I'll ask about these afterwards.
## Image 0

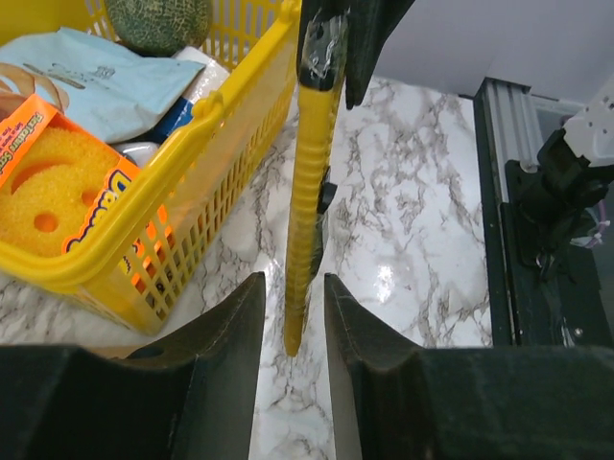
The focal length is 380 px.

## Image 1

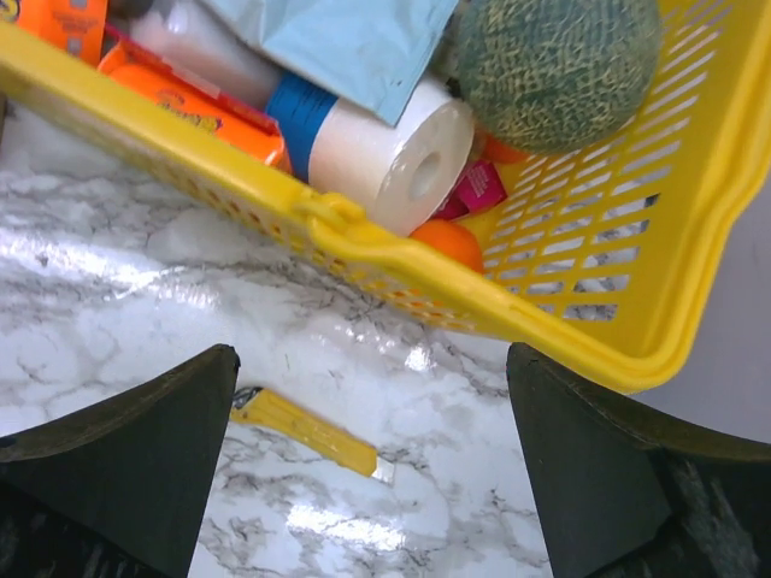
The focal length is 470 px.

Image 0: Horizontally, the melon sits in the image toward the left.
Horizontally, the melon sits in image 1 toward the right.
